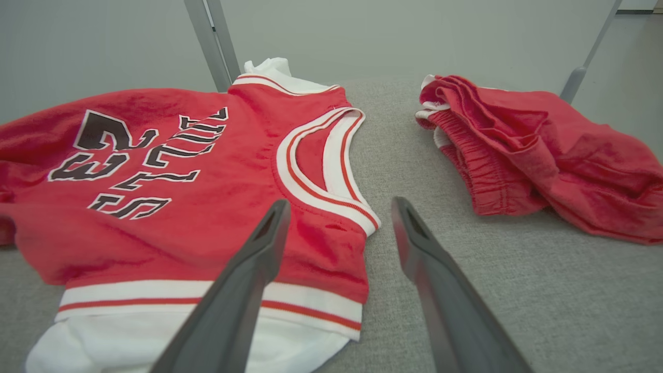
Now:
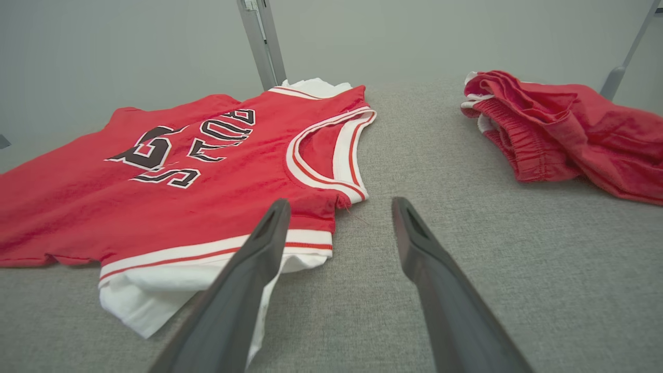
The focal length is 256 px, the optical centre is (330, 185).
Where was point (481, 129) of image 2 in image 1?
[438, 144]
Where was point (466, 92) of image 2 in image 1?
[422, 99]
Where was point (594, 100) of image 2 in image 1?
[565, 114]
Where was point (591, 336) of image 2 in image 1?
out of view
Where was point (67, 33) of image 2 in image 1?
out of view
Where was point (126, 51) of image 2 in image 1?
[51, 36]
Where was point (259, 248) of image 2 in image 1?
on the gripper
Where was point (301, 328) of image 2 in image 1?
out of view
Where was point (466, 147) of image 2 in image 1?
[419, 166]
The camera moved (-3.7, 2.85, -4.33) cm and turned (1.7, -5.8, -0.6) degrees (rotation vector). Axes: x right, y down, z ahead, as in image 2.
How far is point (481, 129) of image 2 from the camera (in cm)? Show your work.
In image 1: (438, 144)
Lens distortion: small
Corrected for the turn = (438, 144) rotated by (-1.7, 5.8, 0.6) degrees = (470, 151)
Disparity in y = 151 − 129 = 22 px
Pixels from centre = 151 − 185 = -34 px
Depth = (focal length × move down − pixels from centre × move ahead) ÷ disparity = (256 × 2.85 − (-34) × (-4.33)) ÷ 22 = (729.6 − 147.22) ÷ 22 = 582.38 ÷ 22 = 26.5 cm
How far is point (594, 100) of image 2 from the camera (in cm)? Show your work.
In image 1: (565, 114)
Lens distortion: too large to triangulate
Depth by eye ≈ 24.3 cm
